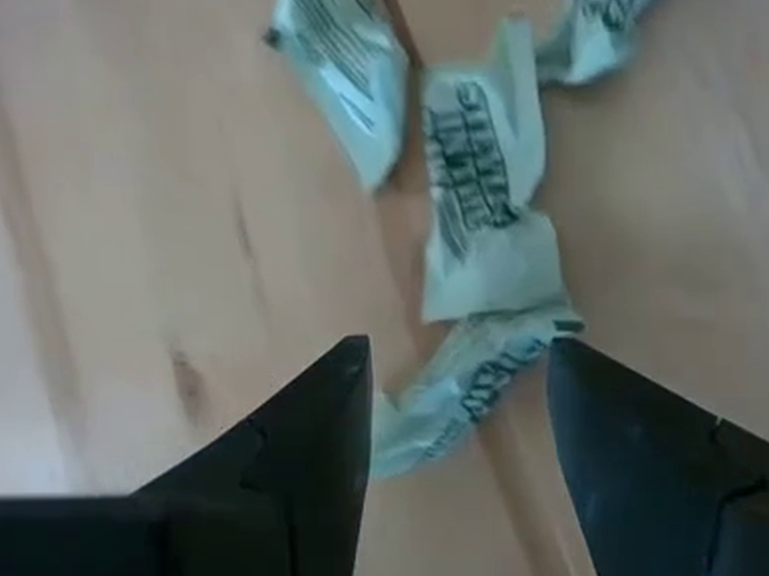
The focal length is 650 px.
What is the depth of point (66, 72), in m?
0.180
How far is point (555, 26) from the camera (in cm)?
12.9
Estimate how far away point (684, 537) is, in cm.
6.4
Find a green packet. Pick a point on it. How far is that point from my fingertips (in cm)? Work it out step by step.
Where the fingertips would meet: at (463, 365), depth ≈ 11.0 cm
Green packet: at (332, 36), depth ≈ 14.2 cm
Ahead = object depth − fingertip depth = 14.2 − 11.0 = 3.2 cm
Right of the fingertips ≈ -2.6 cm
Down from the fingertips ≈ -6.7 cm
Total distance = √(ahead² + right² + down²) = √(3.2² + (-2.6)² + (-6.7)²) = 7.9 cm
